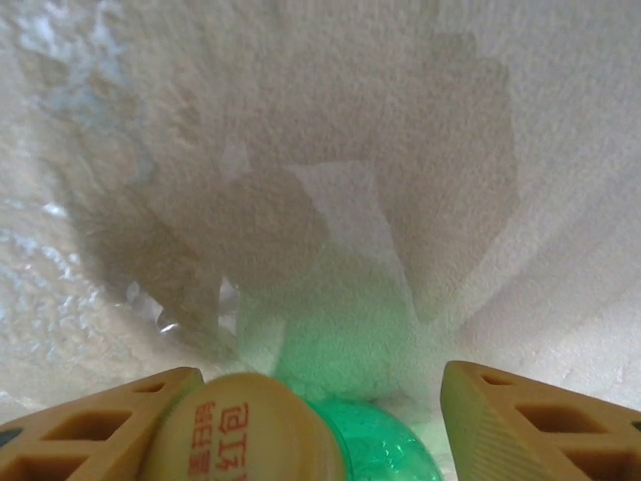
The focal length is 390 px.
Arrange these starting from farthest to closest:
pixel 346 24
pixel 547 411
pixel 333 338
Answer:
pixel 333 338 > pixel 547 411 > pixel 346 24

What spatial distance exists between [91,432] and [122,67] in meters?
0.065

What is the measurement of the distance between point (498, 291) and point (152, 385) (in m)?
0.075

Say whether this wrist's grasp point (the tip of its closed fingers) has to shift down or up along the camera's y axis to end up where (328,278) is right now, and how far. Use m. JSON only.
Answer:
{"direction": "up", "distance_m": 0.026}

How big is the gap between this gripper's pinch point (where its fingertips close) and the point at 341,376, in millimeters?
15

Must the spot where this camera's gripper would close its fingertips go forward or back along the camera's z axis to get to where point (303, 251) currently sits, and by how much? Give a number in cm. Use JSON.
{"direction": "back", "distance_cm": 2.3}

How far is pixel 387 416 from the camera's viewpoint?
0.116 metres

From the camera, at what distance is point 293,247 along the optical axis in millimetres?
69

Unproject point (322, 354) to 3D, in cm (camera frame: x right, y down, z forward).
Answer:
(0.1, 2.9, 9.7)

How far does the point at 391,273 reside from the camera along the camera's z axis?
76mm

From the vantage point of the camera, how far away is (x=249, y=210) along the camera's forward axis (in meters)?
0.063

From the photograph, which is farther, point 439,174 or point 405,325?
point 405,325

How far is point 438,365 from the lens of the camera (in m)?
0.105

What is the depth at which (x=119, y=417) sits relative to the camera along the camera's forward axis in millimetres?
71

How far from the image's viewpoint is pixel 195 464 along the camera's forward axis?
6.0 centimetres

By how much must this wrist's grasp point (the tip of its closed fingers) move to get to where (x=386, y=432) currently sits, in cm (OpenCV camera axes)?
(1.9, 2.0, 1.5)

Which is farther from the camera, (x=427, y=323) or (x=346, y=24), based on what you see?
(x=427, y=323)

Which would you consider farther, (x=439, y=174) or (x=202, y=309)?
(x=202, y=309)

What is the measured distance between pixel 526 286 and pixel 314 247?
0.047m

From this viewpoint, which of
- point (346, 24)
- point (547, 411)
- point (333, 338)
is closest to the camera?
point (346, 24)

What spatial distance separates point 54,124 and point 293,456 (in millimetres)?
59

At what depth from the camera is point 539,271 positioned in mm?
78

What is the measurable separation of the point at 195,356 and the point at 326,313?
0.117ft

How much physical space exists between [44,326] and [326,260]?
0.063 meters

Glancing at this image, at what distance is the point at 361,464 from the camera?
0.341ft

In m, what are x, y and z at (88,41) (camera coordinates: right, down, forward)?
(-0.026, -0.022, 0.044)

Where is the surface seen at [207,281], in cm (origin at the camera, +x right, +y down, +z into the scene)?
(-2.1, 0.8, 7.5)
